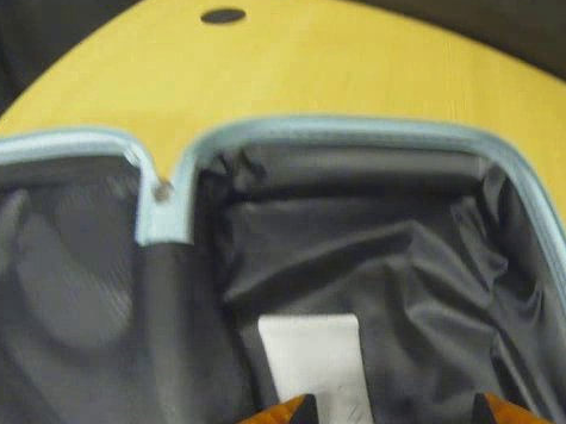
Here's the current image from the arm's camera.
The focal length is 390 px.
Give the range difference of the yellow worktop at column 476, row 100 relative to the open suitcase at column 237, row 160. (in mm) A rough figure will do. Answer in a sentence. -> The yellow worktop at column 476, row 100 is 159 millimeters farther back.
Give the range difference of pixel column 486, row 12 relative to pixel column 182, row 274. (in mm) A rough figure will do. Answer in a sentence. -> Pixel column 486, row 12 is 232 millimeters farther back.
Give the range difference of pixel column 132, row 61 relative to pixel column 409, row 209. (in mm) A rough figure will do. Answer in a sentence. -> Pixel column 132, row 61 is 98 millimeters farther back.
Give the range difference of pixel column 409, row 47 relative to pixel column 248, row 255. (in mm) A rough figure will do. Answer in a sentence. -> Pixel column 409, row 47 is 199 millimeters farther back.
